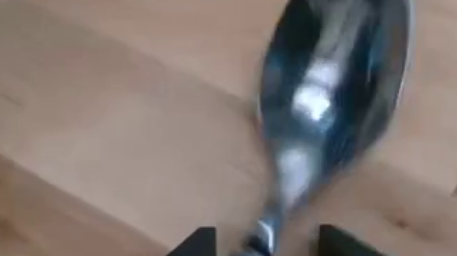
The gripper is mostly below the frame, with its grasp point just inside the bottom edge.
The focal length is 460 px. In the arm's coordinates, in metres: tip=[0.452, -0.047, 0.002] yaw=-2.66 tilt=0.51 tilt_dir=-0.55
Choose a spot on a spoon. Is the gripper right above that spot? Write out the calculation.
Spoon: at (340, 21)
Where the gripper would land: (273, 245)
Gap right in the image ~ 0.017 m
Gap up in the image ~ 0.052 m
Image right, in the arm's axes = (cos(yaw), sin(yaw)) = (cos(-2.66), sin(-2.66)) = (-0.886, -0.463)
Image up, in the arm's axes = (-sin(yaw), cos(yaw)) = (0.463, -0.886)
Move = gap right * image right + gap up * image up = 0.017 * (-0.886, -0.463) + 0.052 * (0.463, -0.886) = (0.009, -0.054) m
Goal = tip + move = (0.452, -0.047) + (0.009, -0.054) = (0.461, -0.101) m
Distance to move = sqrt(0.009**2 + (-0.054)**2) = 0.055 m
Lined up (within 0.02 m)? 0.055 >= 0.02, so no
